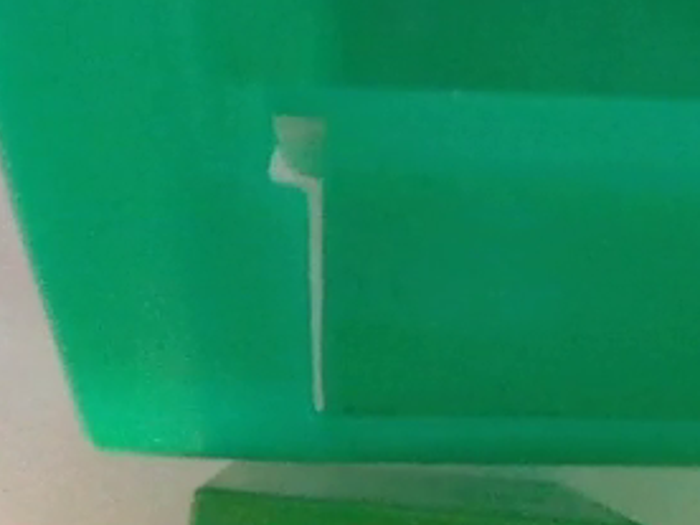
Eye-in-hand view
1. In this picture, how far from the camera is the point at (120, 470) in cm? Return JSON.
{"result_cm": 9.4}
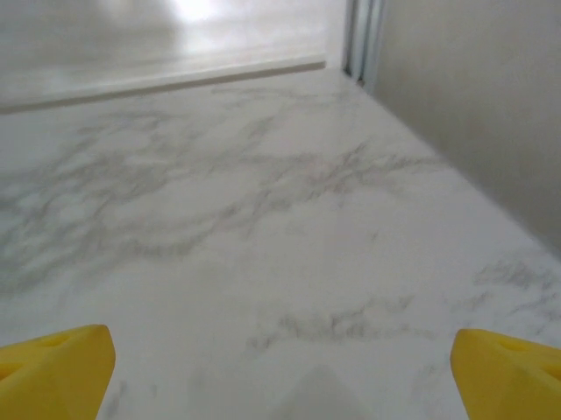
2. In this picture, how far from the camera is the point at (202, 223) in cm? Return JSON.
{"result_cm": 25.0}
